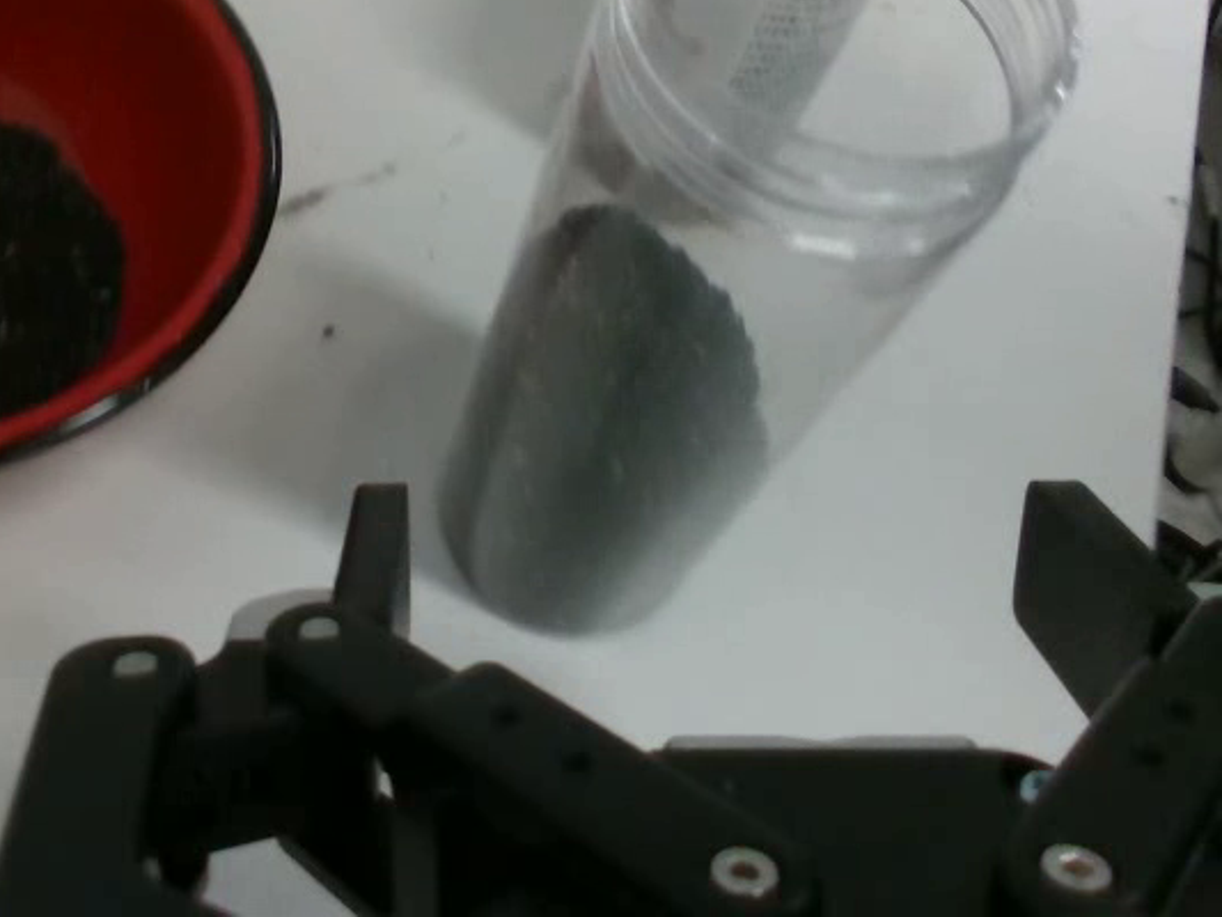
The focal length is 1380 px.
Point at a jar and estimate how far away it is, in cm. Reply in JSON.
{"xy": [750, 205], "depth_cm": 18.2}
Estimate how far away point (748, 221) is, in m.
0.18
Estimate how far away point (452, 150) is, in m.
0.38
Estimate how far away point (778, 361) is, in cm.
21.4
